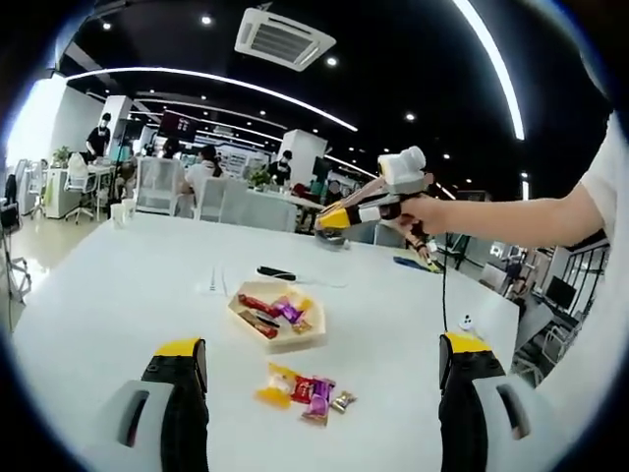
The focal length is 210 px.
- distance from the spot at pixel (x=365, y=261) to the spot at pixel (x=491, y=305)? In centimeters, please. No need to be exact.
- 106 cm
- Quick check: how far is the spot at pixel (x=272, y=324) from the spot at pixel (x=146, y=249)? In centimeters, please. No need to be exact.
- 44 cm
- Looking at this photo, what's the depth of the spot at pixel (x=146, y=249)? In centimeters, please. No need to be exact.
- 45 cm
